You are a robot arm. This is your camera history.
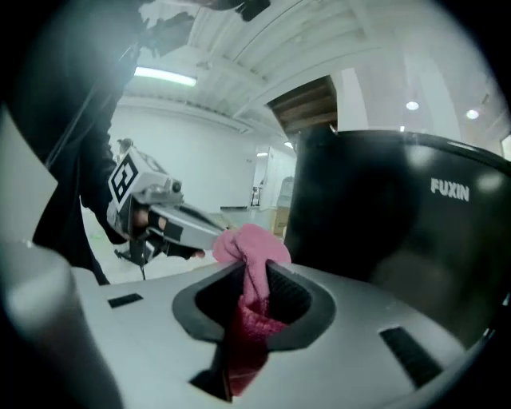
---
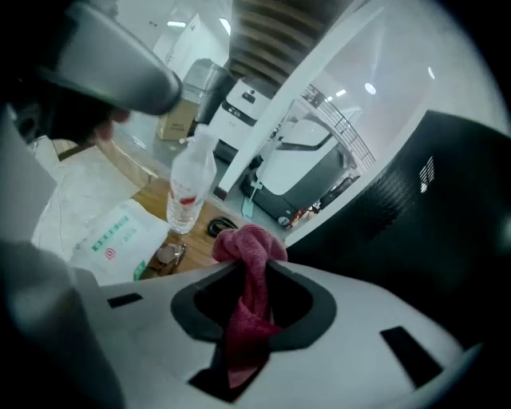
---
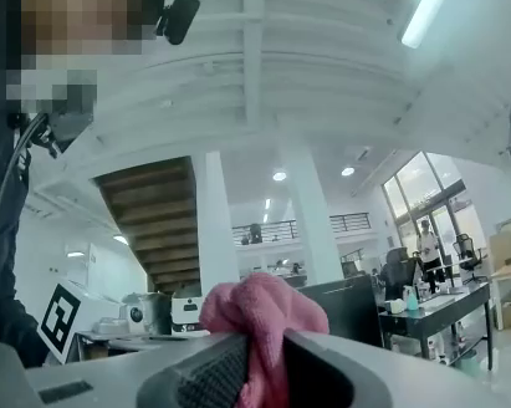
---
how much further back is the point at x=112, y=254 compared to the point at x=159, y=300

1.22 m

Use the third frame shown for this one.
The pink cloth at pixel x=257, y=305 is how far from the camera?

0.09 m

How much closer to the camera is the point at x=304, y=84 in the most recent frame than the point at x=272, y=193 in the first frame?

2.47 m

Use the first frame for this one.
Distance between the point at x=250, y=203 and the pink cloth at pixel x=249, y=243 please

3.95 m

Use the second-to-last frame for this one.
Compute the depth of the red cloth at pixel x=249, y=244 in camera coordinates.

0.10 m

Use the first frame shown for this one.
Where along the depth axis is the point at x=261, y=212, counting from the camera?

3.76 m

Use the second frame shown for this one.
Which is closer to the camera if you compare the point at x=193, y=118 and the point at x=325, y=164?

the point at x=325, y=164

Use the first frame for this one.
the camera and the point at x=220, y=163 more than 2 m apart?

yes

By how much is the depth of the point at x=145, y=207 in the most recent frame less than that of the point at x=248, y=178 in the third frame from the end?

1.28 m

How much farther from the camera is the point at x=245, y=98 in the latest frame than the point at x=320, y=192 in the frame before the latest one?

0.47 m

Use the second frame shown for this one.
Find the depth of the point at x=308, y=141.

0.96 m

